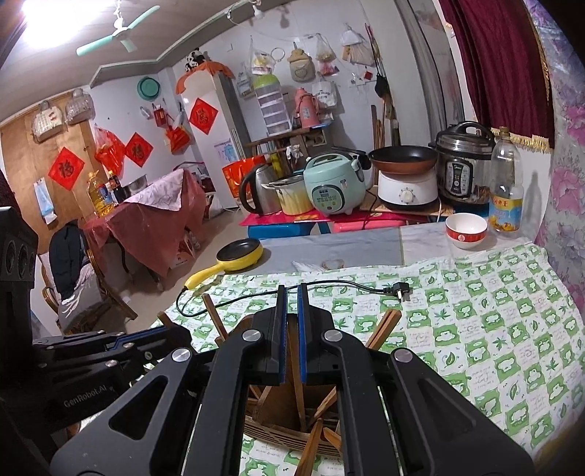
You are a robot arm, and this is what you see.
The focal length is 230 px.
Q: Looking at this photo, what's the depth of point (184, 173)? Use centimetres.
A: 170.0 centimetres
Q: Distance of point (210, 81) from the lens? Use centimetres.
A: 180.7 centimetres
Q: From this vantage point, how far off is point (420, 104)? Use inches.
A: 59.4 inches
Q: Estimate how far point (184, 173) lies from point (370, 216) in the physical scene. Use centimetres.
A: 158.2 centimetres
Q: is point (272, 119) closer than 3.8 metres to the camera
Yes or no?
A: yes
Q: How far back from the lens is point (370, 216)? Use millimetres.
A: 754 millimetres
